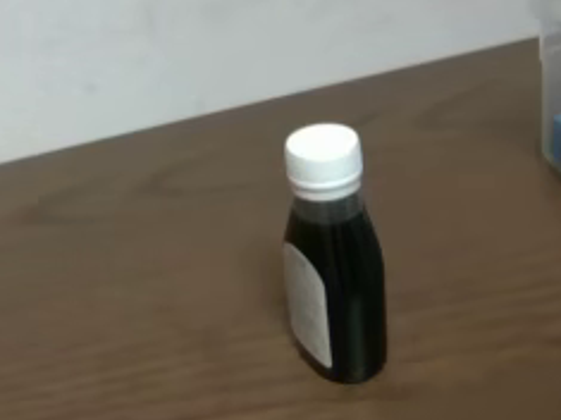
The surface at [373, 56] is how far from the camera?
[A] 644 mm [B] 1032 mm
[A] 644 mm
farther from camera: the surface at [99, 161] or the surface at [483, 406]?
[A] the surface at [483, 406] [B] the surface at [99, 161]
[B] the surface at [99, 161]
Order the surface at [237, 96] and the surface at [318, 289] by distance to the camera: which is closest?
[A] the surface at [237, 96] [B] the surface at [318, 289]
[B] the surface at [318, 289]
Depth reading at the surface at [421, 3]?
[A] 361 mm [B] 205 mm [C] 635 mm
[C] 635 mm
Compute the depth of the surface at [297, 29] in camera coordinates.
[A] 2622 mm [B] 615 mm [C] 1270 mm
[B] 615 mm
